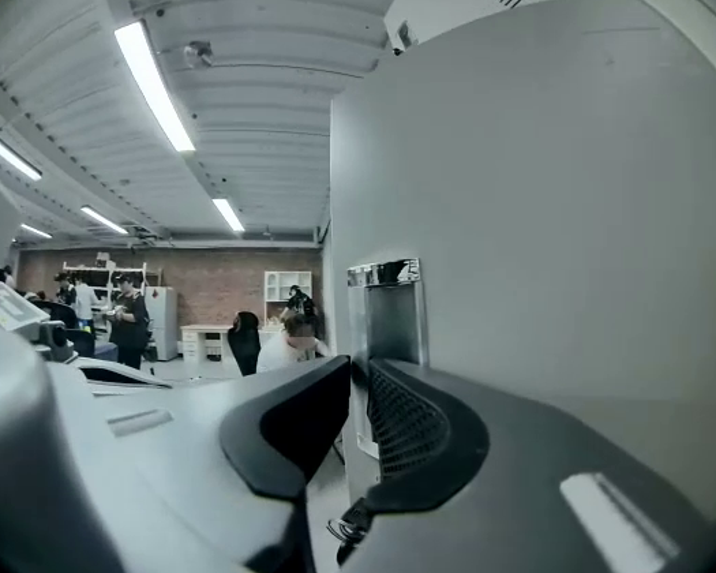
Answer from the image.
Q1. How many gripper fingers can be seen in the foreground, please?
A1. There are two gripper fingers in the foreground.

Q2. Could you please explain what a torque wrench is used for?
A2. A torque wrench is used to tighten a bolt or nut to a specific torque.

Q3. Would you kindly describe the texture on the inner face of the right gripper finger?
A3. It has a grid-like texture of small raised or recessed cells.

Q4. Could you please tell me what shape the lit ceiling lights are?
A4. They are long, narrow rectangles.

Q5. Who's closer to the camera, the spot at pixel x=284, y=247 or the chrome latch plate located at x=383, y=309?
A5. The chrome latch plate located at x=383, y=309.

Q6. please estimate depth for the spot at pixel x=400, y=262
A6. 10 cm.

